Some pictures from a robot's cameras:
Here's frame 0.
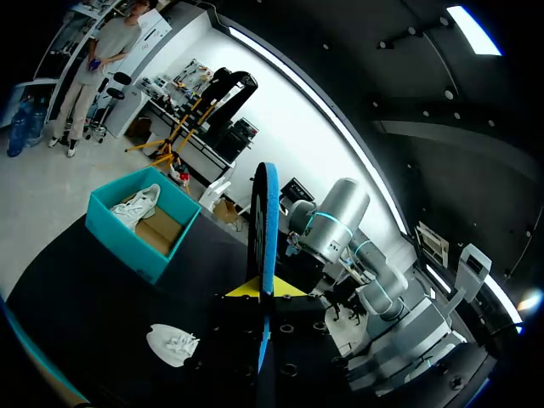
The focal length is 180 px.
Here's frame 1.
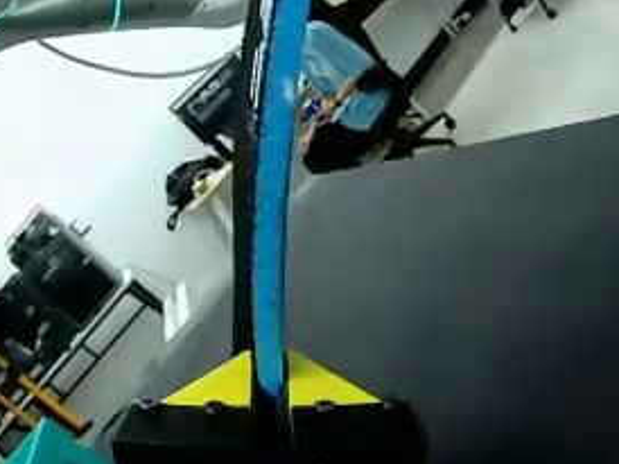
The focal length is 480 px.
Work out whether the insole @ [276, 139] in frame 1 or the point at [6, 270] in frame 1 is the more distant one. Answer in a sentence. Comparing how far the insole @ [276, 139] in frame 1 and the point at [6, 270] in frame 1 are from the camera, the farther is the point at [6, 270] in frame 1.
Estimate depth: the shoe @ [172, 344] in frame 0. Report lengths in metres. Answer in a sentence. The shoe @ [172, 344] in frame 0 sits 0.28 meters from the camera.
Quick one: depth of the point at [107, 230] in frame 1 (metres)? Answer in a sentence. In camera coordinates, the point at [107, 230] in frame 1 has a depth of 2.88 meters.
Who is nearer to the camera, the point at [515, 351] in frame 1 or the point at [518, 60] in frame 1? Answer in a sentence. Out of the point at [515, 351] in frame 1 and the point at [518, 60] in frame 1, closest to the camera is the point at [515, 351] in frame 1.
